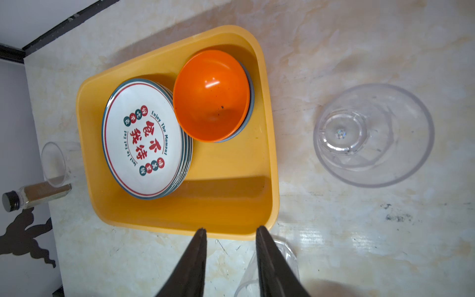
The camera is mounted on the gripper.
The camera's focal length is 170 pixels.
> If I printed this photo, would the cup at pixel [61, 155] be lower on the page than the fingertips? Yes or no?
no
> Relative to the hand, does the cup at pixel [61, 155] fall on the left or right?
left
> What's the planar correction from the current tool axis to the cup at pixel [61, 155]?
32.5 cm left, 8.1 cm down
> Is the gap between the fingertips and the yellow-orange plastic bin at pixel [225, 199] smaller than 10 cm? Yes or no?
no
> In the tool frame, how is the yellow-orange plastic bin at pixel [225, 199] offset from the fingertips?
0.8 cm left, 12.7 cm down, 15.4 cm forward
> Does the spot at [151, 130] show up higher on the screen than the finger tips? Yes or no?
yes
